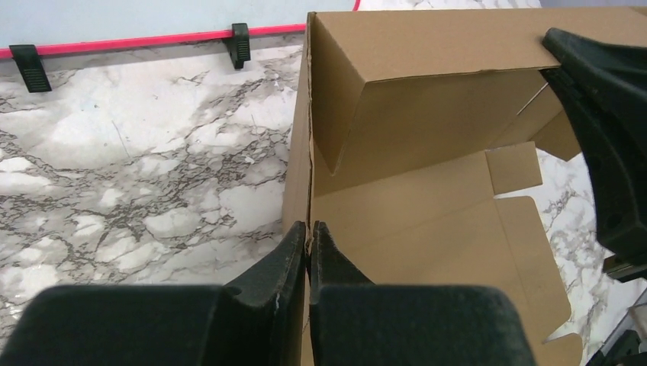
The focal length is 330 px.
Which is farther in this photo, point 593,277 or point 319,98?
point 593,277

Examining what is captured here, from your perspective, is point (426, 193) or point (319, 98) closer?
point (319, 98)

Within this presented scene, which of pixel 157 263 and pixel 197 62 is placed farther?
pixel 197 62

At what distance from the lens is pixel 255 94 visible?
317 mm

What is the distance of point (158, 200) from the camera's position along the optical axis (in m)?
0.260

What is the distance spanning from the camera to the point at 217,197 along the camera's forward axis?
0.281m

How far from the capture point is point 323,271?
3.47 inches

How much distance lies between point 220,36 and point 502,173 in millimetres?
331

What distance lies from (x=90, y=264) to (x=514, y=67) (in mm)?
294

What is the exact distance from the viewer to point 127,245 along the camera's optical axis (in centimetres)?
24.5

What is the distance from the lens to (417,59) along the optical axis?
6.13 inches

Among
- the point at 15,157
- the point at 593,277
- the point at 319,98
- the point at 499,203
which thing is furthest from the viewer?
the point at 593,277

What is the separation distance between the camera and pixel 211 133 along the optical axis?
0.953 feet

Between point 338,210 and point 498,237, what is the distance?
0.659 feet

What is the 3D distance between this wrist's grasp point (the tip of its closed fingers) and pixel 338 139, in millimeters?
64

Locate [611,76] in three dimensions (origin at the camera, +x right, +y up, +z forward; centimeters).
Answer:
(13.9, 5.4, 16.0)

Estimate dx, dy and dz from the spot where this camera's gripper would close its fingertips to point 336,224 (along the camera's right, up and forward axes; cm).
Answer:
(1.7, -1.6, 16.0)

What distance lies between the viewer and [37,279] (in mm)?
218

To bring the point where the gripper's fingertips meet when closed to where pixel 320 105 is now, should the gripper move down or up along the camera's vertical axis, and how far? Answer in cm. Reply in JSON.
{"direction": "up", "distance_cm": 6.6}

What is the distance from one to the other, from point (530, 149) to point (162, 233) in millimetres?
399

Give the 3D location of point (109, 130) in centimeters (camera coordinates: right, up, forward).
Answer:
(-17.0, 4.4, 25.6)

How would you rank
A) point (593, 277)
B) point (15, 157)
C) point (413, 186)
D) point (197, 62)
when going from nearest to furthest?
1. point (15, 157)
2. point (197, 62)
3. point (413, 186)
4. point (593, 277)

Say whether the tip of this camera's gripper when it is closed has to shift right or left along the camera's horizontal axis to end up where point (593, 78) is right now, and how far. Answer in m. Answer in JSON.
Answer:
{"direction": "right", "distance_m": 0.138}

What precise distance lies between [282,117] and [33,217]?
20.8 cm

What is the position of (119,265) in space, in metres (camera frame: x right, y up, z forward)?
(-0.151, -0.058, 0.239)

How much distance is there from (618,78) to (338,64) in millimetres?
137

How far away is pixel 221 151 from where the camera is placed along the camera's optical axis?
29.1 centimetres
